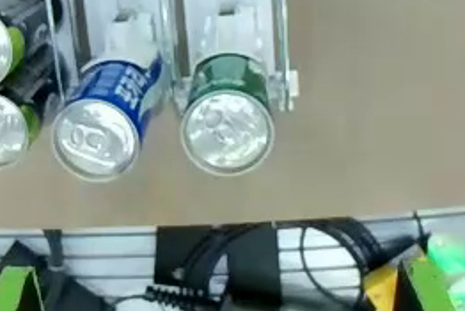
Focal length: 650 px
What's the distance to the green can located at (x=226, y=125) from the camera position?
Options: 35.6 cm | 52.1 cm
35.6 cm
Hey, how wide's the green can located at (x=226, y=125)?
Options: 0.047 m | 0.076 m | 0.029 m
0.047 m
